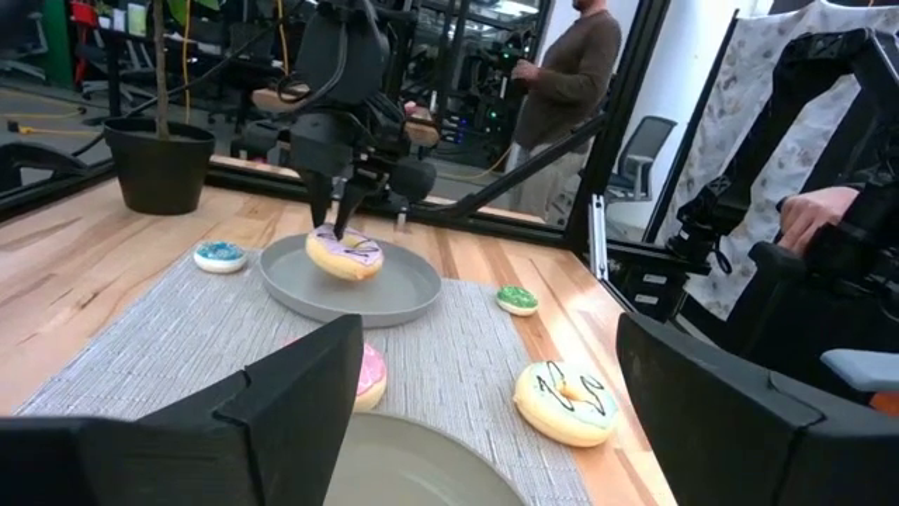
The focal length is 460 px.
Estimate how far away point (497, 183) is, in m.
0.765
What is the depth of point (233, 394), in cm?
6.7
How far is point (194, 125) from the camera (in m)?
0.602
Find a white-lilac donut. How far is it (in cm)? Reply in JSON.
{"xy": [347, 257], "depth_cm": 45.4}
